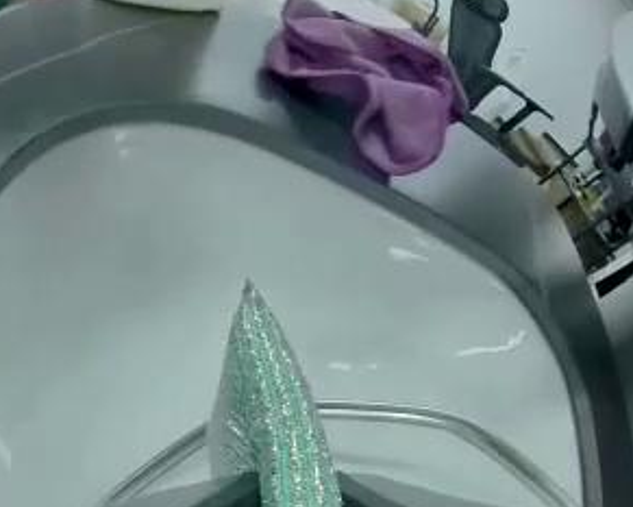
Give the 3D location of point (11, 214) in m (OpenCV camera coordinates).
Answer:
(-0.097, -0.017, 0.082)

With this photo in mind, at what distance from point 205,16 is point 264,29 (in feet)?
0.144

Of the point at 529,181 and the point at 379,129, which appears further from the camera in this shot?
the point at 529,181

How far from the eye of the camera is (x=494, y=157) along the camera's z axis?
30.9 cm

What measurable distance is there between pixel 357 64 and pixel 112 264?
0.611 feet

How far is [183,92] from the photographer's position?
14.5 cm

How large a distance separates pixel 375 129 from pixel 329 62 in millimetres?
61

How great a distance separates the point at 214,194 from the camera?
0.447 feet

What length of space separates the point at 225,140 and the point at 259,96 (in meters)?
0.039

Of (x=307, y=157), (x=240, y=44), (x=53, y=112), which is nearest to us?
(x=53, y=112)

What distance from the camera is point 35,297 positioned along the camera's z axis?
80mm

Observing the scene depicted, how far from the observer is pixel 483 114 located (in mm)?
3959

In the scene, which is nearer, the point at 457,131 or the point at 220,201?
the point at 220,201

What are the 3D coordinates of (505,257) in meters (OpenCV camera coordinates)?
(0.122, 0.000, 0.199)

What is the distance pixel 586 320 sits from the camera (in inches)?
8.58

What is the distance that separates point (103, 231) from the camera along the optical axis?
106 millimetres

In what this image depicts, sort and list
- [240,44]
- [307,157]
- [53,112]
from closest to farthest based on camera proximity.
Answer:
[53,112]
[307,157]
[240,44]

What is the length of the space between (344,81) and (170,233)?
0.410ft

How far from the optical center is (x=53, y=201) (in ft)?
0.315

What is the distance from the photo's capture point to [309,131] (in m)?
0.170

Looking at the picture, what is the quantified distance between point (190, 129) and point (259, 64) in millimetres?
81

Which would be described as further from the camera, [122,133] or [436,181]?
[436,181]

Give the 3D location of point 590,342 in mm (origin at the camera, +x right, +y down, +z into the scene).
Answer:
(207, 58, 203)
